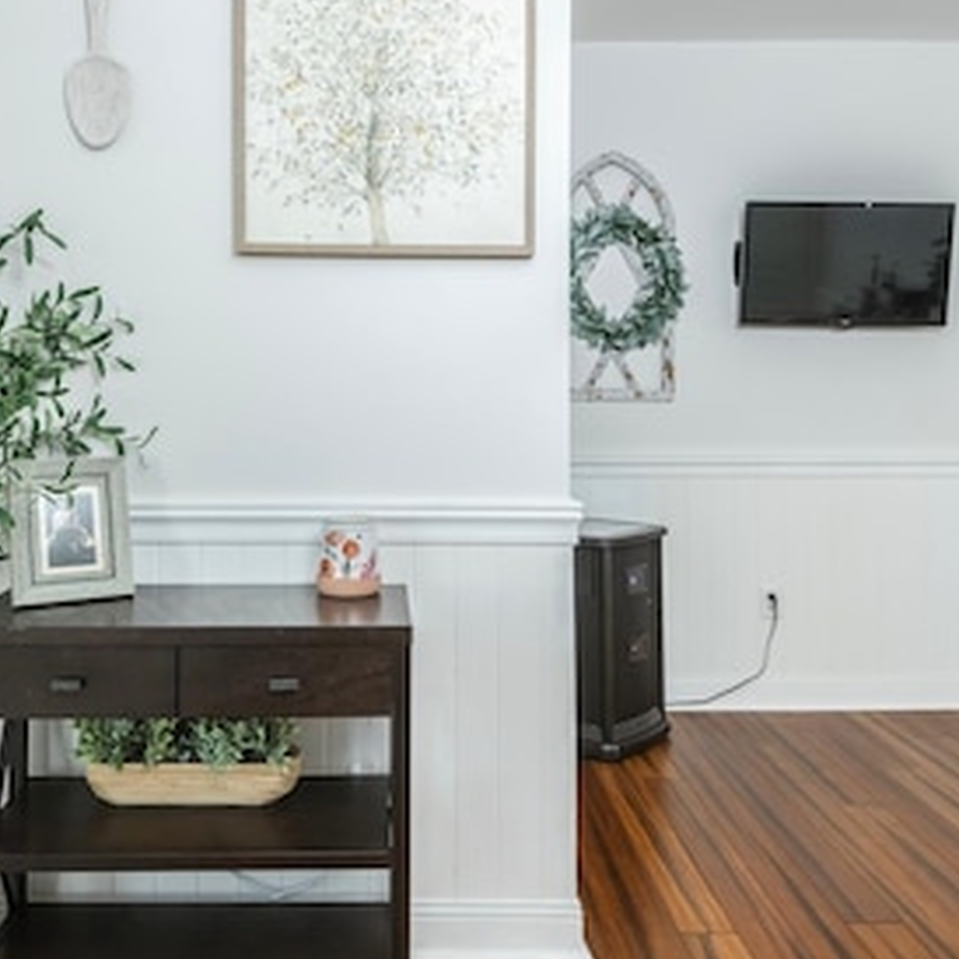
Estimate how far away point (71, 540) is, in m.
2.04
